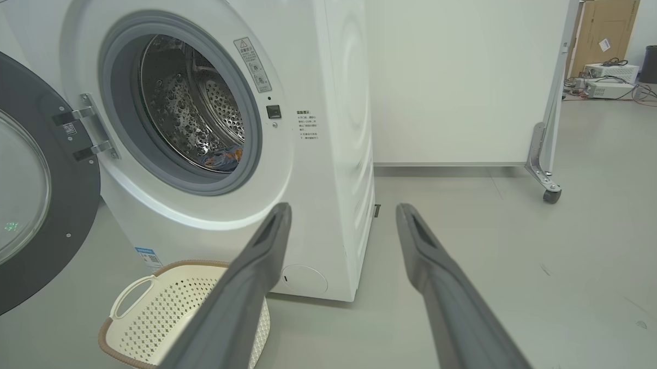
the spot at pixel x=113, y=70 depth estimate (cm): 50.9
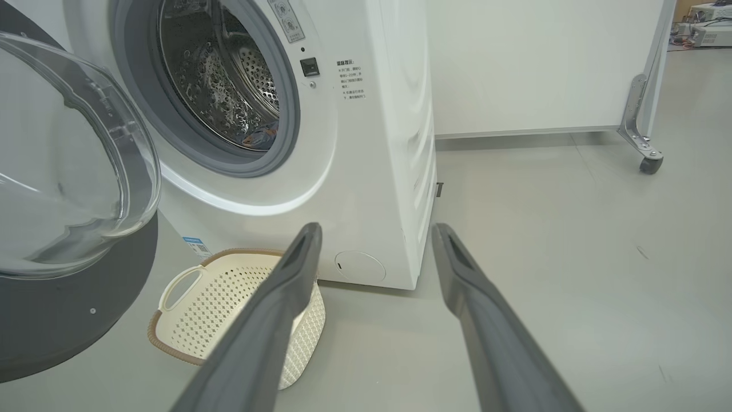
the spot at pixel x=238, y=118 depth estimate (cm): 68.0
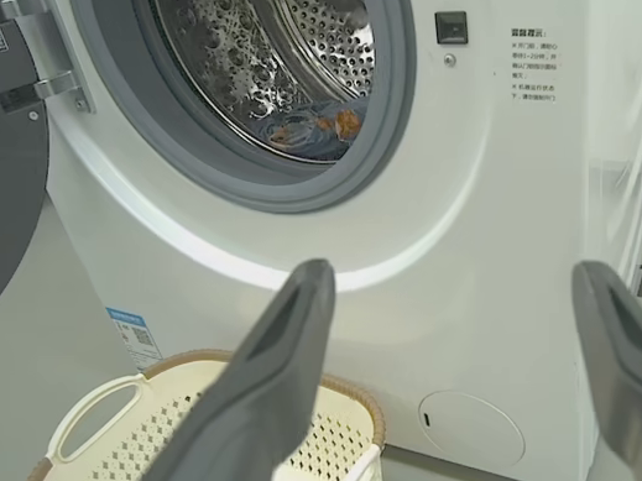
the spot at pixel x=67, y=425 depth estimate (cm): 60.4
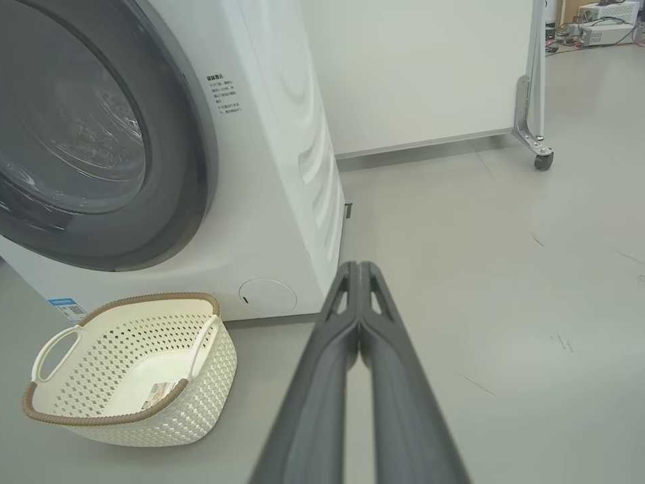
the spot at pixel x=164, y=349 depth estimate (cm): 69.3
